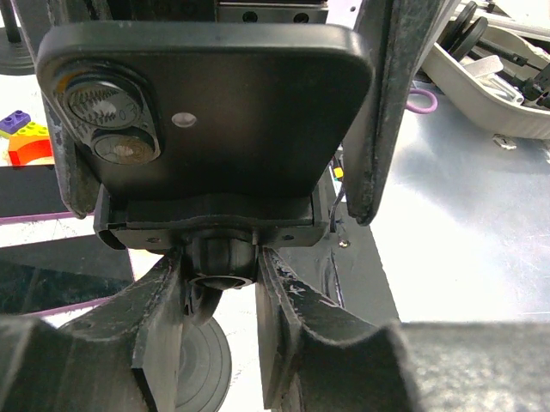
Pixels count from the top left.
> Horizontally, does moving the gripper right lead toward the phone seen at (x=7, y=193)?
No
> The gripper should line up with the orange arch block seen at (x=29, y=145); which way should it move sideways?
Left
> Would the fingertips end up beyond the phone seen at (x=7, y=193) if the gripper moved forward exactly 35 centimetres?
Yes
